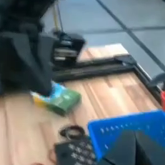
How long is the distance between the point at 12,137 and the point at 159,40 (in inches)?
106.34

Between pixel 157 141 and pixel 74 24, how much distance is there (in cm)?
291.4

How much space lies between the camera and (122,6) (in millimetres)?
3820

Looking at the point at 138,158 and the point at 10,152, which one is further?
the point at 10,152

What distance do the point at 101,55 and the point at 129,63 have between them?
0.114 metres

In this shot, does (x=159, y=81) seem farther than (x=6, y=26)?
Yes

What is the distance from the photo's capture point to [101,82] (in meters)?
0.691

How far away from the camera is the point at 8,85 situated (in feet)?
2.107

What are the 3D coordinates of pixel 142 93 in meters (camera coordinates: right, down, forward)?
(0.175, 0.033, 0.652)

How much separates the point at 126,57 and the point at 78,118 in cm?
30.7

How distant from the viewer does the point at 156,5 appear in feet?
13.013

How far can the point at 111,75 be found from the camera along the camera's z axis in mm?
720

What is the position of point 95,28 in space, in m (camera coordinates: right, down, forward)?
(0.189, -0.687, 3.045)

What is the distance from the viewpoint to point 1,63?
0.286 meters

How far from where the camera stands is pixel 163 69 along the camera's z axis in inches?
92.24

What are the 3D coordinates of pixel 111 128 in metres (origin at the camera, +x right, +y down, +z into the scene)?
(0.040, 0.061, 0.303)

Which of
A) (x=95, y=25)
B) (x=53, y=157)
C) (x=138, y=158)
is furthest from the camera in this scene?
(x=95, y=25)

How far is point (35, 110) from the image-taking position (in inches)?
23.24

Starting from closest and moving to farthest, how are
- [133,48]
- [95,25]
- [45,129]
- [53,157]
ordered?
[53,157] < [45,129] < [133,48] < [95,25]

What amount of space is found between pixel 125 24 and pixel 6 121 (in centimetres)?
289.9

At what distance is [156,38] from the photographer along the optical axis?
293.1 centimetres

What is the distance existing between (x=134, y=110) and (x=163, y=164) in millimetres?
544

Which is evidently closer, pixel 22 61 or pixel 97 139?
pixel 22 61
